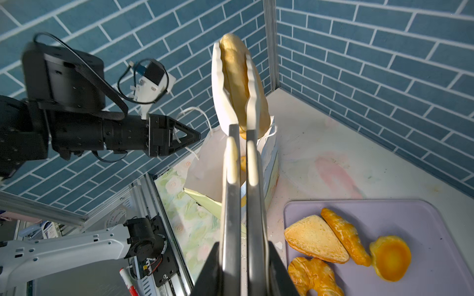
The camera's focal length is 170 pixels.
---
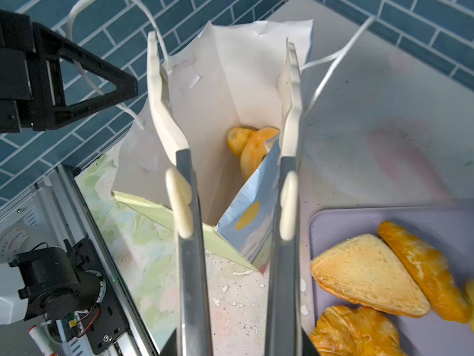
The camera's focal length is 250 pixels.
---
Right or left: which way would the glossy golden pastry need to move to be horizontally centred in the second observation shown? left
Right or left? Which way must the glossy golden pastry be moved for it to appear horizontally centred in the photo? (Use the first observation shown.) left
